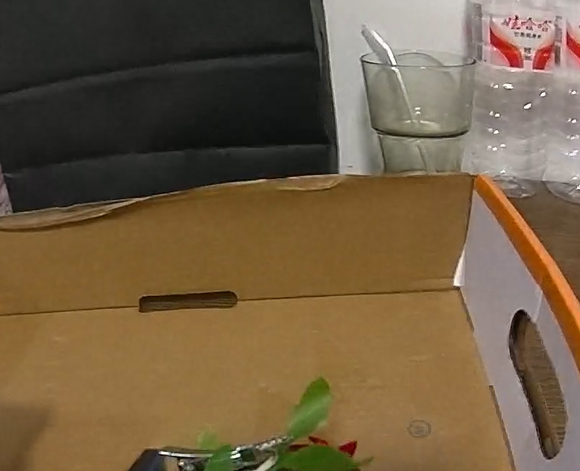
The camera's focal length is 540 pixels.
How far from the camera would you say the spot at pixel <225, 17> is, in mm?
Roughly 314 mm from the viewpoint.

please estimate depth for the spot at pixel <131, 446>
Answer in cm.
Estimated at 21.3 cm.

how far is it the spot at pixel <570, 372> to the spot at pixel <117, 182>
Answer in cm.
About 32.4 cm apart.

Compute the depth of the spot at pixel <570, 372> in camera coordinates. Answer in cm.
Somewhere near 14.8 cm.

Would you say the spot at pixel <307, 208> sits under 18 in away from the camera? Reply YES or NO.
YES

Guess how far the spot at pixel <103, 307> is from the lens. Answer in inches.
12.1 in.

